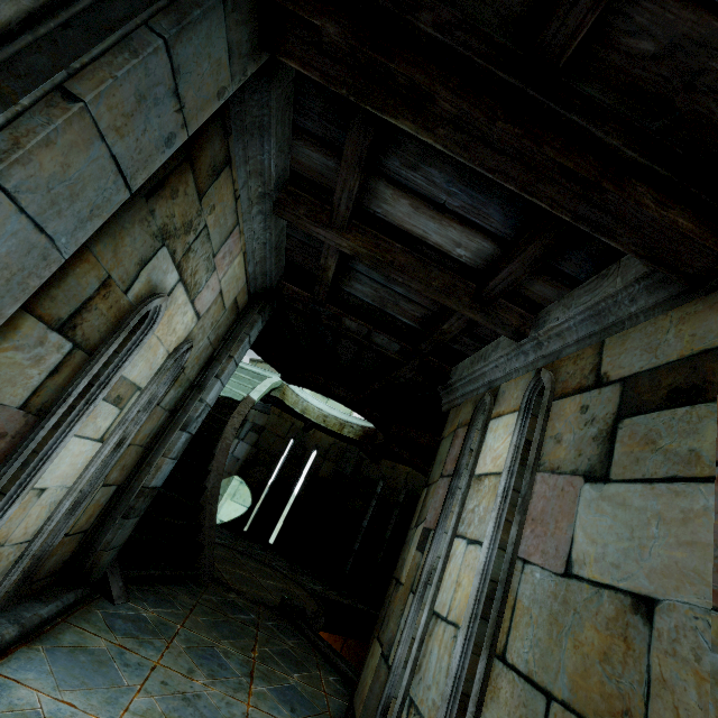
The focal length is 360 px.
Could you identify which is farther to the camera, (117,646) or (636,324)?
(117,646)

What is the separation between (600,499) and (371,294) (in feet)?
10.9

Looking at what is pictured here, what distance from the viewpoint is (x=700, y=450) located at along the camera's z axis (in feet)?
5.81

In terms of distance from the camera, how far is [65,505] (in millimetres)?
2873

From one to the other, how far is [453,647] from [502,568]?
77cm

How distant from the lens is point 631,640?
1655 millimetres

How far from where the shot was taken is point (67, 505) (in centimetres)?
291

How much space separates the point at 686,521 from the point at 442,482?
277 cm

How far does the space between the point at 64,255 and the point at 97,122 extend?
551 mm

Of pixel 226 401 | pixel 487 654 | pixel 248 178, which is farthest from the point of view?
pixel 226 401

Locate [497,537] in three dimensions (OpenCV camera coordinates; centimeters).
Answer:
(111, 143, 288)

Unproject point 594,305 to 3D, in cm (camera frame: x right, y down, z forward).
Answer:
(192, -43, 293)

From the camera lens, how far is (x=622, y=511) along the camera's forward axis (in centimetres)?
200

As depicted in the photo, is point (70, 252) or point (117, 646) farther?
point (117, 646)

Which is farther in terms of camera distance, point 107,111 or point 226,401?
point 226,401

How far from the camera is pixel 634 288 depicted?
8.57 ft

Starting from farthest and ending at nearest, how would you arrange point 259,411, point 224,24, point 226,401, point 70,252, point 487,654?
point 259,411, point 226,401, point 487,654, point 224,24, point 70,252

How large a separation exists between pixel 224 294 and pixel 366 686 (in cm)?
439

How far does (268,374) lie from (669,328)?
9.51 metres

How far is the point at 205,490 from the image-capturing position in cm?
687

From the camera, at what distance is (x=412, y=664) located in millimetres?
3043

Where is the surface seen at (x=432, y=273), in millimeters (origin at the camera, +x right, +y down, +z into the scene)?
(744, -869, 3635)

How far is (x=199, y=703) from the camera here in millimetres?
3066
